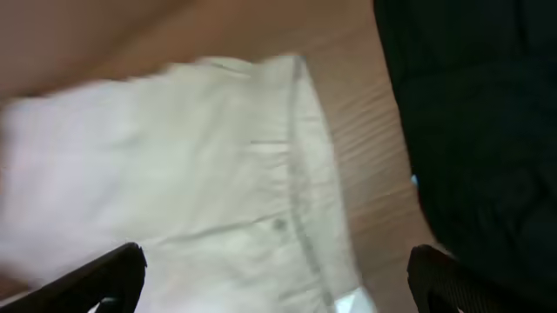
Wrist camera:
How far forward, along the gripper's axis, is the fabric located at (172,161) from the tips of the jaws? about 28.6 centimeters
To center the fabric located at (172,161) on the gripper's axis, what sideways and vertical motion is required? 14.8 centimeters to the left, 10.1 centimeters down
